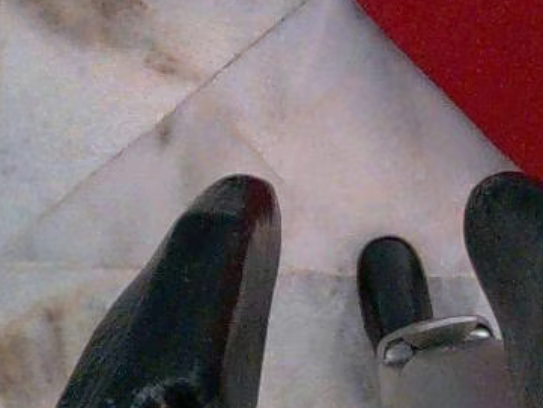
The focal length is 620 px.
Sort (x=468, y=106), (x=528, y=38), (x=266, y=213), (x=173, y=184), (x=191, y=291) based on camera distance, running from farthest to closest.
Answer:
1. (x=173, y=184)
2. (x=468, y=106)
3. (x=528, y=38)
4. (x=266, y=213)
5. (x=191, y=291)

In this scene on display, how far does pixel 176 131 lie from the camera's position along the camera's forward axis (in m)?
0.683

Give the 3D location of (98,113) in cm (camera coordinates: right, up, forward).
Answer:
(-19.3, 10.2, 69.6)

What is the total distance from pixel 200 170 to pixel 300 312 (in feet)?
0.619

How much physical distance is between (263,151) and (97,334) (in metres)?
0.601

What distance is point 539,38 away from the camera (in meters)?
0.465

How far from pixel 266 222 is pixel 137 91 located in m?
0.628

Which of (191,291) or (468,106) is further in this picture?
(468,106)

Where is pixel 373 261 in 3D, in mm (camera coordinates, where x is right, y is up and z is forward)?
(107, -59, 628)

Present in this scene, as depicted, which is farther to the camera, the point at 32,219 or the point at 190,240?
the point at 32,219

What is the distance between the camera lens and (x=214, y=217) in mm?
80

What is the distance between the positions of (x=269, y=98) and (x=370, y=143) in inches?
4.81

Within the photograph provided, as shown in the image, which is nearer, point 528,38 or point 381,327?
point 528,38

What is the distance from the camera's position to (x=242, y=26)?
2.200 ft

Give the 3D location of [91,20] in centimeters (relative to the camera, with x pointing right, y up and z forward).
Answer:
(-20.5, 21.0, 69.9)

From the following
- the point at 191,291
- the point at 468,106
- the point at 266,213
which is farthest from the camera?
the point at 468,106

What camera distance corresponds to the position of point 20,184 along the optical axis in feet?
2.330

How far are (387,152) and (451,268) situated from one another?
0.463 feet

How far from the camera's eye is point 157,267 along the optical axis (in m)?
0.072

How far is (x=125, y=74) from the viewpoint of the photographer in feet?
2.269

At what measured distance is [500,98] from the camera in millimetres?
541

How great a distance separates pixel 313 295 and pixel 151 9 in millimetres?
369

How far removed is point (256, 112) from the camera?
2.191 feet
